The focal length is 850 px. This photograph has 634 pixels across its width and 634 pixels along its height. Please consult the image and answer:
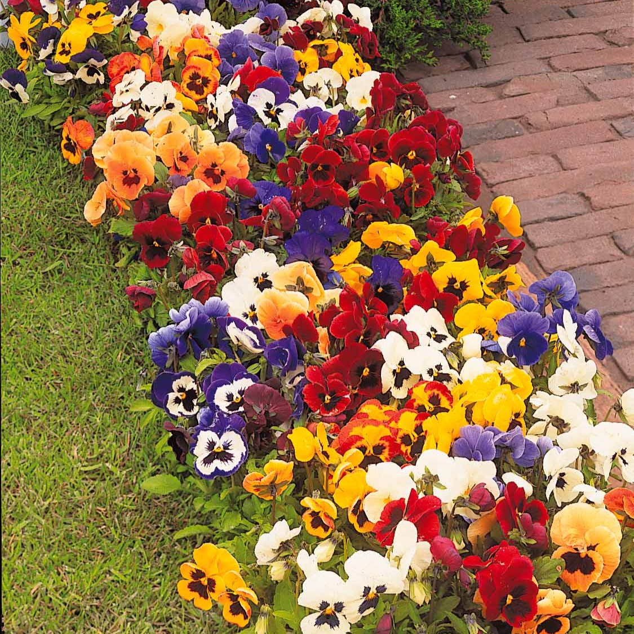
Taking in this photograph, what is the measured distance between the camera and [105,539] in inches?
88.8

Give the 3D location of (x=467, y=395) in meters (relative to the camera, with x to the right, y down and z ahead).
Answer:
(0.34, 0.18, 1.94)

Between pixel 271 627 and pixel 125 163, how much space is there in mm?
1510

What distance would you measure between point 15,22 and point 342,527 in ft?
8.93

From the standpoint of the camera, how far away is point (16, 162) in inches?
136

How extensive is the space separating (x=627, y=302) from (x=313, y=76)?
1425mm

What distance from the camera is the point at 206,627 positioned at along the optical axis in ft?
6.76

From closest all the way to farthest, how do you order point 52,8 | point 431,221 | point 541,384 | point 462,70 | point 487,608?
point 487,608 < point 541,384 < point 431,221 < point 52,8 < point 462,70

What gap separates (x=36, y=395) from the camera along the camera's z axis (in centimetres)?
263

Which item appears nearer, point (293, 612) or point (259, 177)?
point (293, 612)

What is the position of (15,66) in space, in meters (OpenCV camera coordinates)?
(-1.40, -1.16, 3.95)

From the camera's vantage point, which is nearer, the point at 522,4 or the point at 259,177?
the point at 259,177

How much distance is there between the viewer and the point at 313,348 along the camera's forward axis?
2246 mm

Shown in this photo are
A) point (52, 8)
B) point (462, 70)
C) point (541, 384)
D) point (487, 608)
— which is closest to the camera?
point (487, 608)

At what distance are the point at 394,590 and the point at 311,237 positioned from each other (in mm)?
1159

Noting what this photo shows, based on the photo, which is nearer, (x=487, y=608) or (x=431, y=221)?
(x=487, y=608)

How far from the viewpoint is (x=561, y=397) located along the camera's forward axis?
2.02m

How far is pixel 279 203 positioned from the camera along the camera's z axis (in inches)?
97.0

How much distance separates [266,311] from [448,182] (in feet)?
3.32

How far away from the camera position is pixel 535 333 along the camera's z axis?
6.77 ft

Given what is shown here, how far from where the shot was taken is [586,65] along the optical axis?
14.7 feet

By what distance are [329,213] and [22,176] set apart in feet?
4.92

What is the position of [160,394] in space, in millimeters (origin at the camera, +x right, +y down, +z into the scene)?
(-401, 200, 2186)
